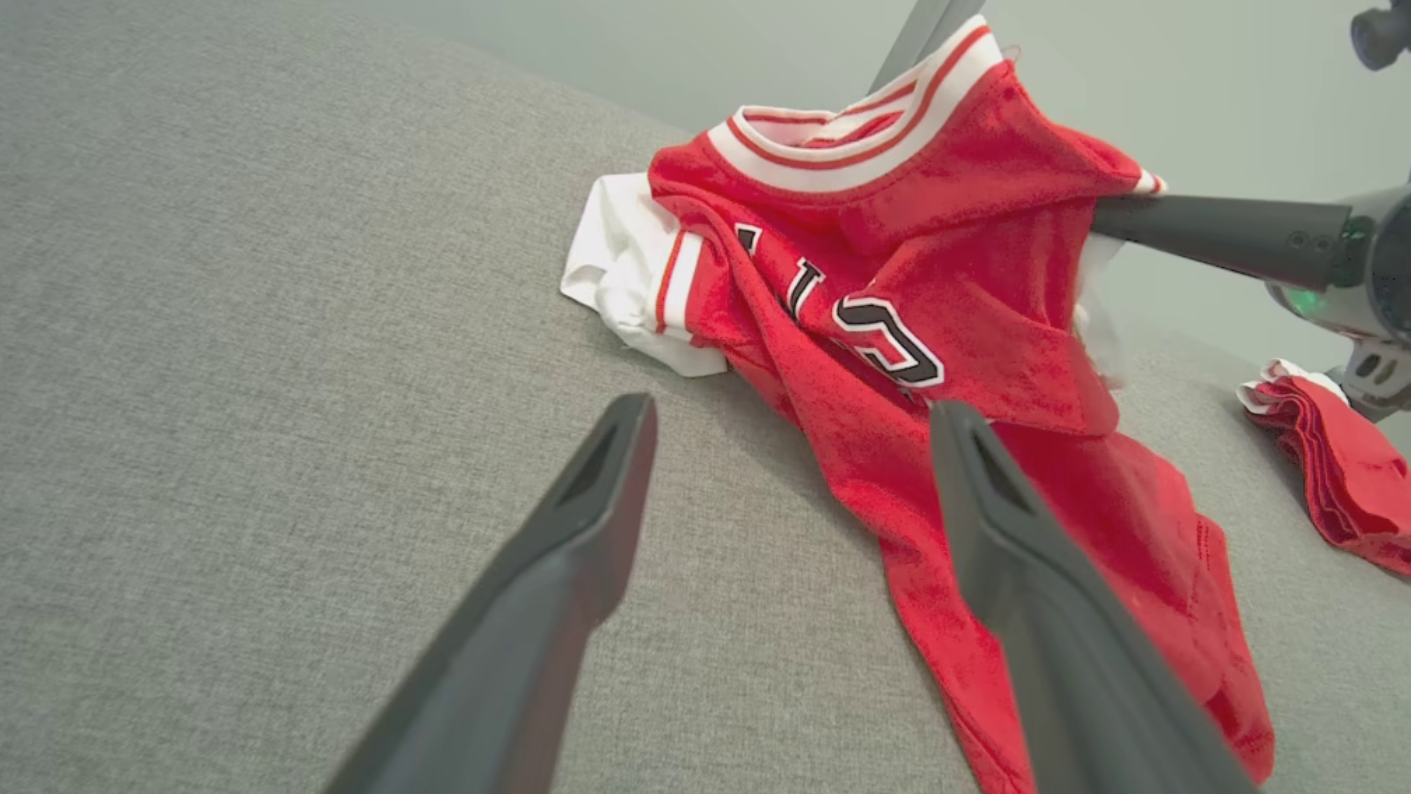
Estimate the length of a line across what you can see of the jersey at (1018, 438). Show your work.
Actual size: about 34.6 cm
Endpoints: (764, 107), (1270, 767)
Size in pixels = sqrt((1270 - 764)^2 + (767 - 107)^2) = 832 px
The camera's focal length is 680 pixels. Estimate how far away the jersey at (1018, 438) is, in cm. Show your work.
Depth = focal length * actual size / size in pixels = 680 * 34.6 / 832 = 28.3 cm
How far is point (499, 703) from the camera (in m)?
0.061
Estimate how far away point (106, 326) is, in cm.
20.2
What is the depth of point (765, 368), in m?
0.266
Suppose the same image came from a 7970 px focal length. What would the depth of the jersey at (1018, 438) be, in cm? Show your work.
Depth = focal length * actual size / size in pixels = 7970 * 34.6 / 832 = 331.4 cm
